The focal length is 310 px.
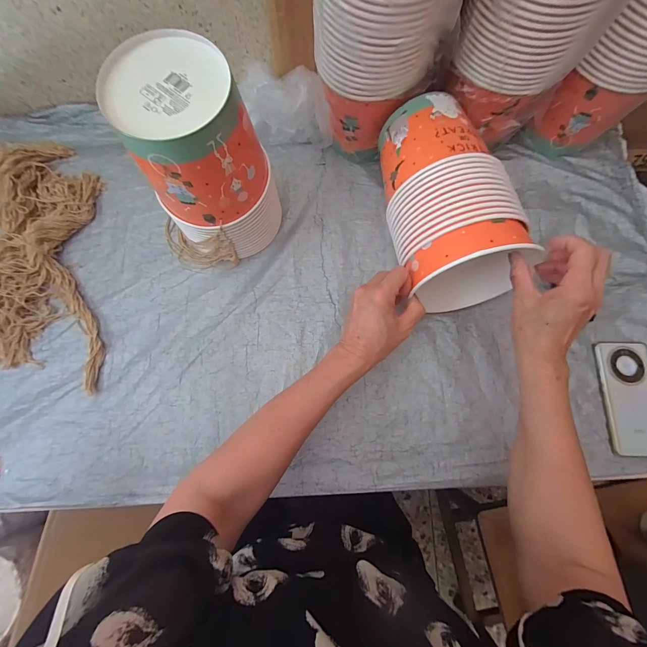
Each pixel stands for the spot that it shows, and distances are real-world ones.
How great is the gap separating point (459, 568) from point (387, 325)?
2.797 feet

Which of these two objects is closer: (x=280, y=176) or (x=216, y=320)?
(x=216, y=320)

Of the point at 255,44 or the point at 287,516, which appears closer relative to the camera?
the point at 287,516

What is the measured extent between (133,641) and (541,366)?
406mm

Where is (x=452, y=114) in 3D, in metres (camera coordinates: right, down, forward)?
(0.172, -0.278, 0.410)

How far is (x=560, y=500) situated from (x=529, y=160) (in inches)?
20.75

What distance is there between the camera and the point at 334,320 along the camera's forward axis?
0.49 m

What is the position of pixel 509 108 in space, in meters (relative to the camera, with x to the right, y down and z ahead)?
(0.276, -0.318, 0.456)

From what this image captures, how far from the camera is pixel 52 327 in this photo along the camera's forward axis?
0.49 metres

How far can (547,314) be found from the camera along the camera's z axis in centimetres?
32.2

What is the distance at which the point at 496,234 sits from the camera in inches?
13.48

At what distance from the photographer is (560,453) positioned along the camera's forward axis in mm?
325

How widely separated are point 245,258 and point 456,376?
15.24 inches

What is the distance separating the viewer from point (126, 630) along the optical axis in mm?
193

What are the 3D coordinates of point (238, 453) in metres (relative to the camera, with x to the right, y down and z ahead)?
(-0.084, 0.129, 0.307)

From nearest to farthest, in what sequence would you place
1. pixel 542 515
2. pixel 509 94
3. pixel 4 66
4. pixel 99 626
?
pixel 99 626, pixel 542 515, pixel 509 94, pixel 4 66

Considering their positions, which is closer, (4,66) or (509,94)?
(509,94)

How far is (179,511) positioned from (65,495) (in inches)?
11.22

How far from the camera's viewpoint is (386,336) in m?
0.37

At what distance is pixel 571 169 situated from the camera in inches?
21.31

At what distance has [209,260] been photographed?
1.659 feet

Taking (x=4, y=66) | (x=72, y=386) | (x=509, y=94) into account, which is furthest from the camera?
(x=4, y=66)

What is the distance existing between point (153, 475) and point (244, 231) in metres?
0.38
